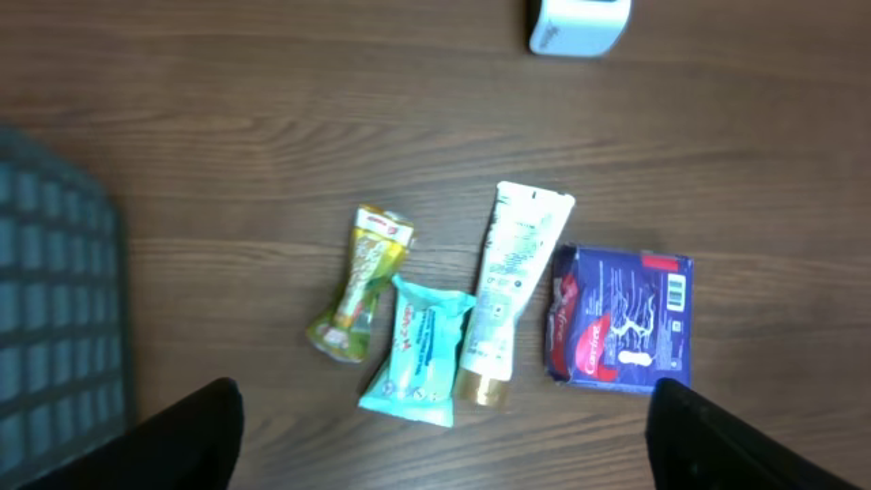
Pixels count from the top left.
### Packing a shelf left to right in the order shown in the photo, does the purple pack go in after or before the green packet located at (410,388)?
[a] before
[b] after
b

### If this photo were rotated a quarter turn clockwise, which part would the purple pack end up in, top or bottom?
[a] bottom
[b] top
a

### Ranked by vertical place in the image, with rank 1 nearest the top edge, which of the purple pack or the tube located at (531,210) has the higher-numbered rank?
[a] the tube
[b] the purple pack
b

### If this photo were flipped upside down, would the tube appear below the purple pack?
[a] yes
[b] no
a

